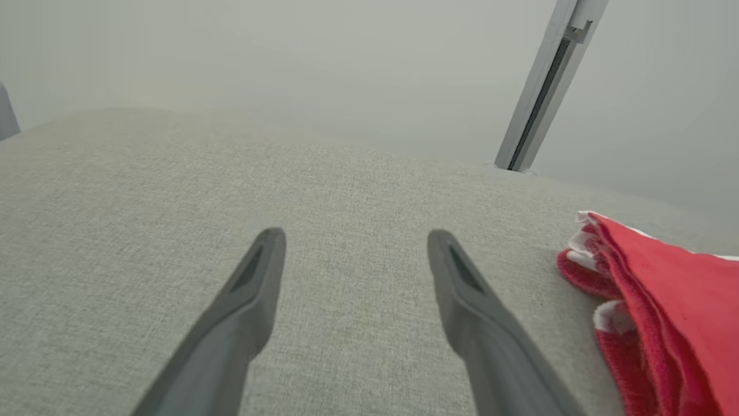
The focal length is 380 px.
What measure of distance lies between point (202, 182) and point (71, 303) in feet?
0.413

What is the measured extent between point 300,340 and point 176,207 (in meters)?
0.141

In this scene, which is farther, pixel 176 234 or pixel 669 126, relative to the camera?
pixel 669 126

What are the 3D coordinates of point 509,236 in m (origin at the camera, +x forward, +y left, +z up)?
(0.284, -0.106, -0.021)

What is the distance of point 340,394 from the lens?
0.167 m

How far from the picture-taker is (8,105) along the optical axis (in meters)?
0.745

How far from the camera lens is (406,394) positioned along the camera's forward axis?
0.171m

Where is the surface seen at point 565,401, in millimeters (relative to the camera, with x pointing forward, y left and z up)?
(60, -32, -31)

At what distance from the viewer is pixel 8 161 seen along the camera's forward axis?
0.297 m

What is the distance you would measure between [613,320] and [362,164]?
0.234m

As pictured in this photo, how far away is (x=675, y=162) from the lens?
0.674m

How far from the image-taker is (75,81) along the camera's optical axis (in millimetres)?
701

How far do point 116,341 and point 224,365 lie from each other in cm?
14.5

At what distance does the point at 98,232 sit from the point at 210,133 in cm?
17.4

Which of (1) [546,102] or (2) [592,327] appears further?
(1) [546,102]

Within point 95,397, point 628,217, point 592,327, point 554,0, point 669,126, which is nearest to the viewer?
point 95,397

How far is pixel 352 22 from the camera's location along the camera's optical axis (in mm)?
603

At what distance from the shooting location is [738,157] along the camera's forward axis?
652mm

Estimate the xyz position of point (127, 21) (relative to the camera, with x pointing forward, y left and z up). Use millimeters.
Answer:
(630, 409, 316)

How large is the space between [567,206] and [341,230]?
0.723 feet

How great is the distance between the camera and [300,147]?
0.378 meters

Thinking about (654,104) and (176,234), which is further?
(654,104)

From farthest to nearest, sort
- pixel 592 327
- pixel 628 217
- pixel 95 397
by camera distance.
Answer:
pixel 628 217 > pixel 592 327 > pixel 95 397
